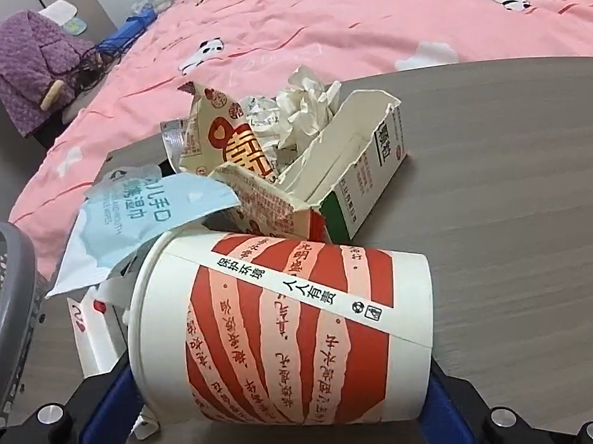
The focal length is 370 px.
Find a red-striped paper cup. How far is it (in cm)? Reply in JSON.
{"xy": [246, 329], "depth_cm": 9.2}
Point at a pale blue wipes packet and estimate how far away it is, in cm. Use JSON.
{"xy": [127, 211], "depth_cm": 12.8}
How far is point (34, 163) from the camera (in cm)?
137.0
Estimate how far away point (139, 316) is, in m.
0.095
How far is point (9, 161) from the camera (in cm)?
123.0
